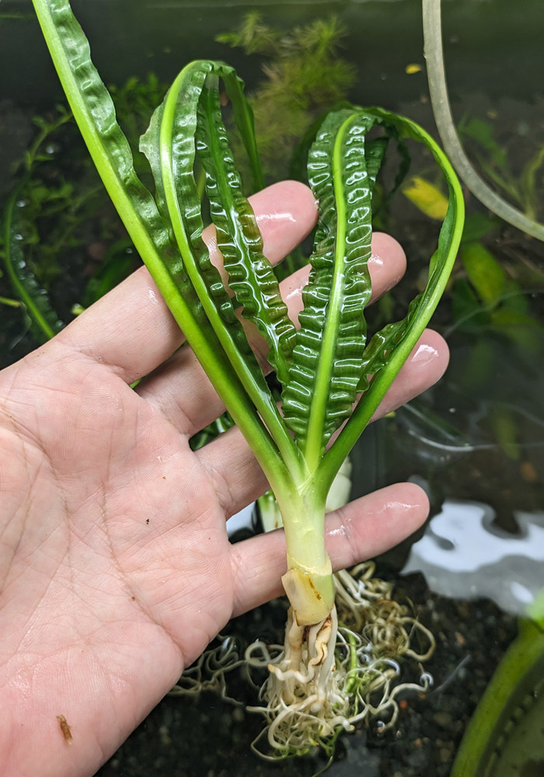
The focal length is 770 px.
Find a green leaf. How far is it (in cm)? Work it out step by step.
Position in the image: (187, 228)
Edge pixels: (172, 85), (293, 465)
Size in pixels = sqrt((293 - 172)^2 + (465 - 85)^2) = 399 px
Physical size ≈ 10.8 cm
Distance = focal length * physical size / size in pixels = 770 * 10.8 / 399 = 20.8 cm
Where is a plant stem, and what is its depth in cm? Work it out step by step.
Position in the image: (307, 555)
Edge pixels: (299, 490), (313, 622)
Size in pixels = sqrt((313 - 299)^2 + (622 - 490)^2) = 133 px
Physical size ≈ 3.5 cm
Distance = focal length * physical size / size in pixels = 770 * 3.5 / 133 = 20.3 cm
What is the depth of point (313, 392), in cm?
20.6
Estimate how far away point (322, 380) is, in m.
0.204
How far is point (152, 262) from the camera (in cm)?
20.7
